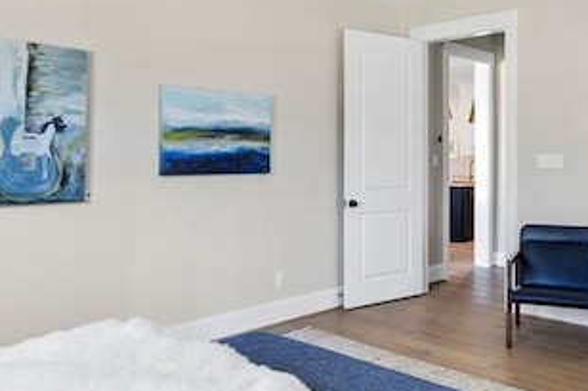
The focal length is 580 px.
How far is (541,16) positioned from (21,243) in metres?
3.97

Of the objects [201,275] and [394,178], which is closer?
[201,275]

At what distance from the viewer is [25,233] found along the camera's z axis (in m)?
3.44

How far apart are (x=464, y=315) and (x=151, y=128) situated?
2.82 metres

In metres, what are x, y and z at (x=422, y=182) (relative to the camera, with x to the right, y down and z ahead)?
(1.22, -0.13, 5.31)

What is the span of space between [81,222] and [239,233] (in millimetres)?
1145

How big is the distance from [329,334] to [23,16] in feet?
9.10

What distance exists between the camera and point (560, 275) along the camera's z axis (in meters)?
3.99

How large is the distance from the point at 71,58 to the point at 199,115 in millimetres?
892

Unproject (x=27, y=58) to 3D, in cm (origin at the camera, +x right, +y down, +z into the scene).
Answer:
(-143, -75, 336)

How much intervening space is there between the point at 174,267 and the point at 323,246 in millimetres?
1381

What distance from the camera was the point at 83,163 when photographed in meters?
3.60

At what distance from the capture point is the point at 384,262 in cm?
509

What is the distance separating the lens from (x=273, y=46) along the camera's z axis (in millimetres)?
4516

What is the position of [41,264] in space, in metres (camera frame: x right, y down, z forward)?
(-1.41, 0.39, 3.50)

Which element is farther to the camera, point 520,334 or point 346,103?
point 346,103

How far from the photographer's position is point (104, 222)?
3.73 meters

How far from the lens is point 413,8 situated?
17.5 feet

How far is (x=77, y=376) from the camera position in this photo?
1.74m

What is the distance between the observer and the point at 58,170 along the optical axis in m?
3.50

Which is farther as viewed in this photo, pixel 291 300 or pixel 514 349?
pixel 291 300
